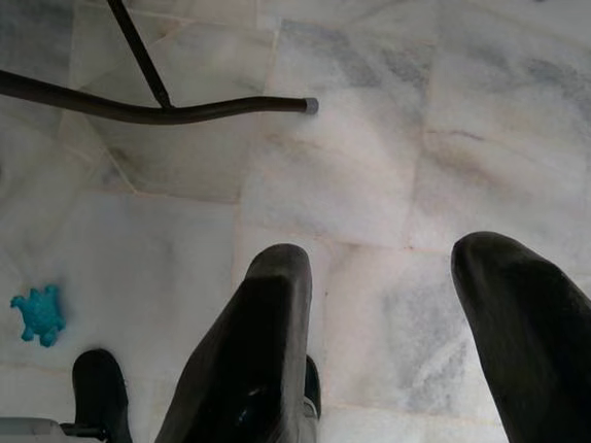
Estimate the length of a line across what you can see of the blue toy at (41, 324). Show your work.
Actual size ≈ 9.4 cm
Opposite edges: (33, 287), (47, 347)
Size in pixels = √((47 - 33)² + (347 - 287)²) = 62 px
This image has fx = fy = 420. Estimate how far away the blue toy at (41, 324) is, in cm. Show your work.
Distance from the camera = focal length · actual size / size in pixels = 420 · 9.4 / 62 = 63.7 cm
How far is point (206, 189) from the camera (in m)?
0.672
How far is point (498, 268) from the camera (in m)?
0.081
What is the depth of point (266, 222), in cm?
67.0
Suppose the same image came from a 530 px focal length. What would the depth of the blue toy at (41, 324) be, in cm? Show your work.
Distance from the camera = focal length · actual size / size in pixels = 530 · 9.4 / 62 = 80.4 cm
